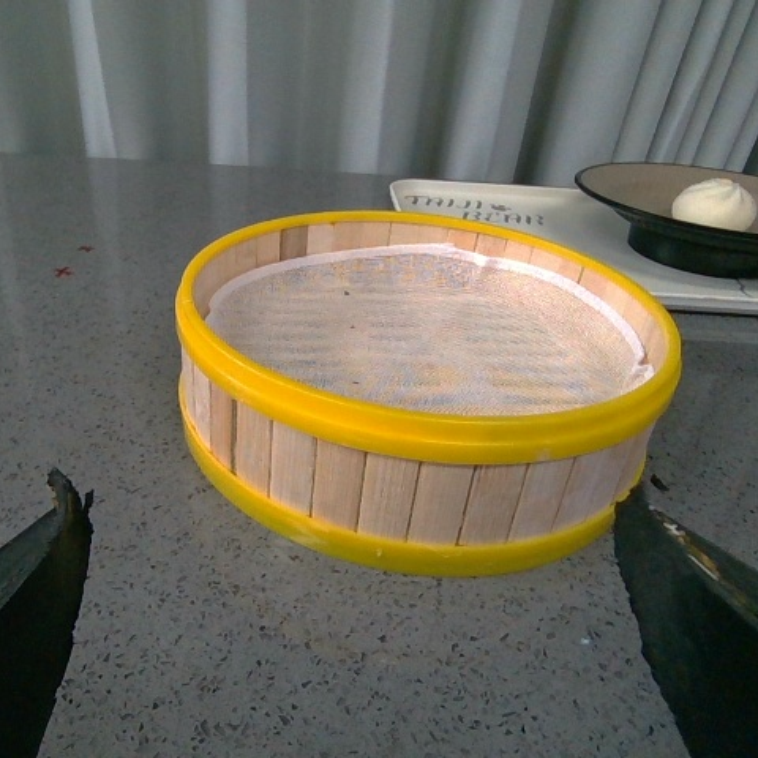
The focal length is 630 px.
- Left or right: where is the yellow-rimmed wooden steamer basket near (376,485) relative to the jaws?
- right
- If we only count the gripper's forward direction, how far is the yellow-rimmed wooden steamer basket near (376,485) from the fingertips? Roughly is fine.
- 9 cm
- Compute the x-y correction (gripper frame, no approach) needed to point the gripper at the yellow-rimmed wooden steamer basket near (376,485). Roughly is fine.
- 2 cm right, 6 cm down
